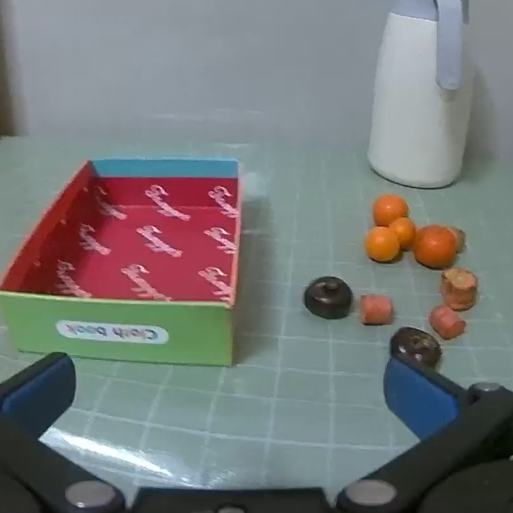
1. If you stood beside the camera facing the same way as the lens, which side is the grey lid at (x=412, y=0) on, left or right?
(A) right (B) left
(A)
2. Suppose a tracker confused the two and placed the dark round fruit at (x=327, y=297) at the grey lid's location. In the image, is its error toward the left or right?
(A) left (B) right
(B)
